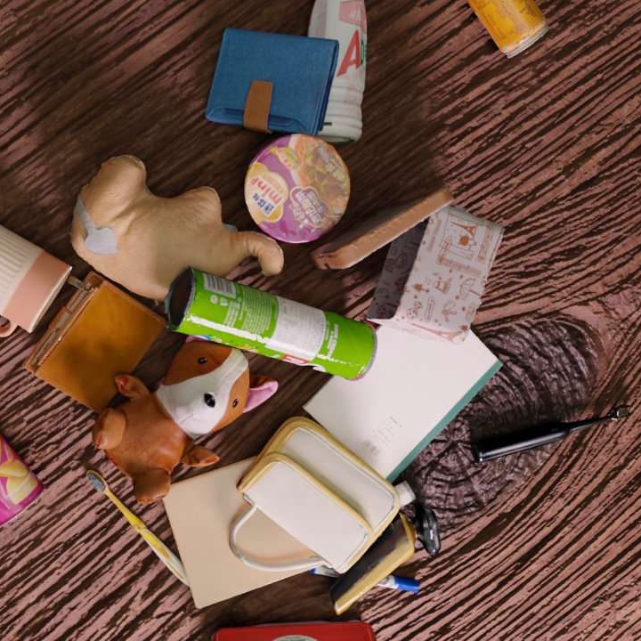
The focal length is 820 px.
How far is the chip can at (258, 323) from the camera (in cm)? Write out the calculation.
Edges: (168, 293), (374, 358)
True span parallel to the image plane: about 23.5 cm
Span in the image = sqrt((374 - 168)^2 + (358 - 293)^2) = 216 px
Depth = focal length * true span / span in the image = 820 * 23.5 / 216 = 89.2 cm
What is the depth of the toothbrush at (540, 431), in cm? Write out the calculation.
Edges: (471, 453), (630, 409)
True span parallel to the image plane: about 20.5 cm
Span in the image = sqrt((630 - 471)^2 + (453 - 409)^2) = 165 px
Depth = focal length * true span / span in the image = 820 * 20.5 / 165 = 101.9 cm
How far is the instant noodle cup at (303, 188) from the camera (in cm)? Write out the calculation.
Edges: (297, 134), (297, 243)
True span parallel to the image plane: about 11.9 cm
Span in the image = 243 - 134 = 109 px
Depth = focal length * true span / span in the image = 820 * 11.9 / 109 = 89.5 cm
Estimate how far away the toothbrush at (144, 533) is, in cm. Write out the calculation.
Edges: (87, 470), (188, 581)
True span parallel to the image plane: about 17.5 cm
Span in the image = sqrt((188 - 87)^2 + (581 - 470)^2) = 150 px
Depth = focal length * true span / span in the image = 820 * 17.5 / 150 = 95.7 cm
